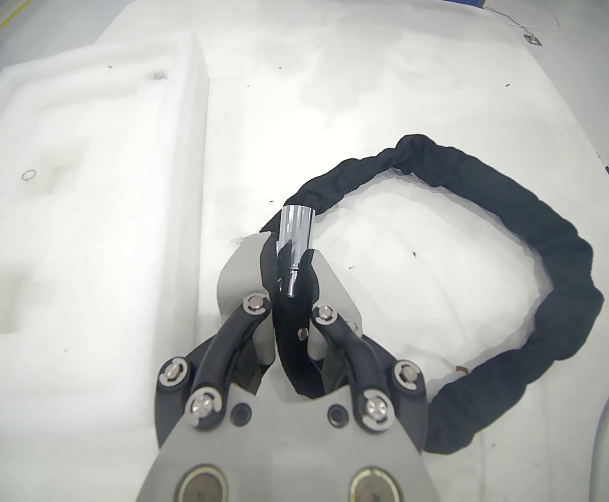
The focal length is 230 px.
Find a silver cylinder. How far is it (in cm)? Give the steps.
Pixel: (297, 218)
Opposite edges: (285, 292), (299, 205)
Size in the image = √((299 − 285)² + (292 − 205)²) = 88 px
Actual size ≈ 4.4 cm
Distance from the camera = focal length × actual size / size in the image = 230 × 4.4 / 88 = 11.5 cm
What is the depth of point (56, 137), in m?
0.163
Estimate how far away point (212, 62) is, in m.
0.245
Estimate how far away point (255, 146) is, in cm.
19.6
